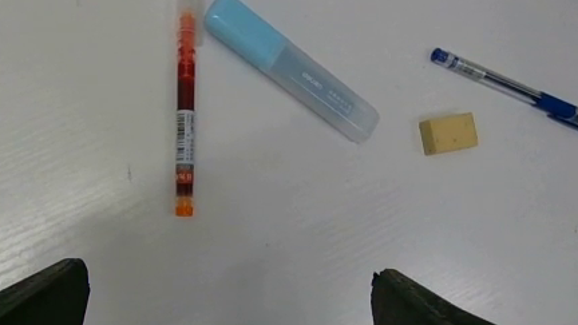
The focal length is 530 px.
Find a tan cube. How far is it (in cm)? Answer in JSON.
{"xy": [451, 133], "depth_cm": 32.8}
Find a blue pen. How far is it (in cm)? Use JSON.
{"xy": [561, 110], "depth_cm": 35.8}
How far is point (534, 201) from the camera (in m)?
0.356
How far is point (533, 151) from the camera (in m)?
0.358
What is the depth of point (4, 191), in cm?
26.6
